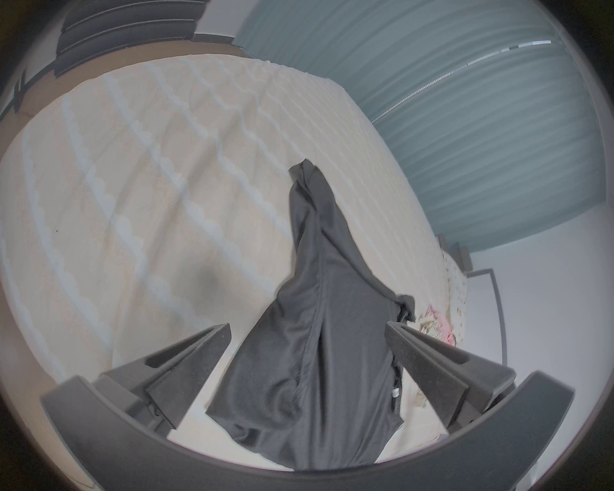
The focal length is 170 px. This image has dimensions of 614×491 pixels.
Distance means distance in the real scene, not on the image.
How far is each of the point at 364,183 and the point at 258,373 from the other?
48.2 centimetres

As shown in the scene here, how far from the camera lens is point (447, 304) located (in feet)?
2.94

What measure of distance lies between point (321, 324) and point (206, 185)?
0.22 metres

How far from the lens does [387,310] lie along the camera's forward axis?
1.106 ft

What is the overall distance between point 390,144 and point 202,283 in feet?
5.14

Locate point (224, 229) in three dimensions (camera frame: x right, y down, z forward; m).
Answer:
(-0.087, -0.018, 0.168)

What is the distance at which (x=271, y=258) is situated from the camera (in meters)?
0.20

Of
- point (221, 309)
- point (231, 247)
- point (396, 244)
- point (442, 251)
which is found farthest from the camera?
point (442, 251)

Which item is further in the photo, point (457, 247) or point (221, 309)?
point (457, 247)

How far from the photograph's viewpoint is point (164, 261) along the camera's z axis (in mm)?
122

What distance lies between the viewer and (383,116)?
1.02 m

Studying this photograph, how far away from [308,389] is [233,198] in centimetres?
25.7

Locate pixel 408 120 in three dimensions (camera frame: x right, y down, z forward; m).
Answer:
(0.793, -0.968, 0.962)

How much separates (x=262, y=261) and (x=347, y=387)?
0.24 meters

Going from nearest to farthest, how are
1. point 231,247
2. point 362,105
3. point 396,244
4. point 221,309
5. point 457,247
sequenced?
point 221,309
point 231,247
point 396,244
point 362,105
point 457,247

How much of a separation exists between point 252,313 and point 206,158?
0.19 m

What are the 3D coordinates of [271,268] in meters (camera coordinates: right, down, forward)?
(-0.040, 0.028, 0.192)

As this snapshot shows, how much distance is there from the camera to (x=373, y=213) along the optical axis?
414 millimetres

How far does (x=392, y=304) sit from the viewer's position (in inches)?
14.02

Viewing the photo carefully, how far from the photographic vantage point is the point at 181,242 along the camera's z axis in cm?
13.7

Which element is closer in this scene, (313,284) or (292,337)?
(292,337)

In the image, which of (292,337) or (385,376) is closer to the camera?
(292,337)

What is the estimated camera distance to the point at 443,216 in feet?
4.39
